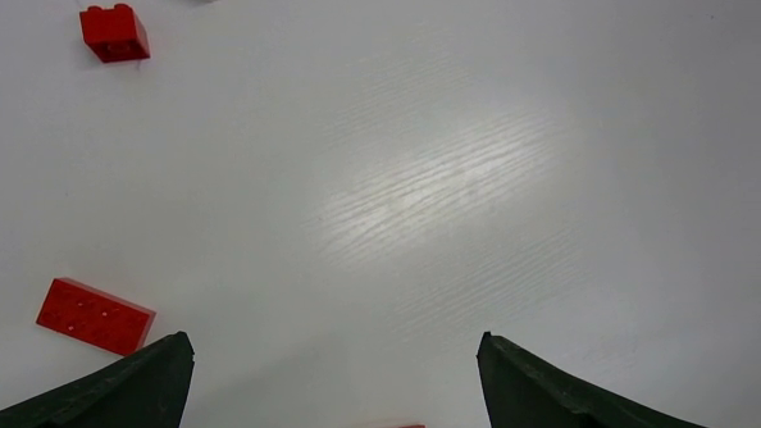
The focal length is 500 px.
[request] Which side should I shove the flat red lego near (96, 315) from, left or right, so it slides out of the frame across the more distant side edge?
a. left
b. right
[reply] a.
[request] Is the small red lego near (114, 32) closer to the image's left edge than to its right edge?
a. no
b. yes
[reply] b.
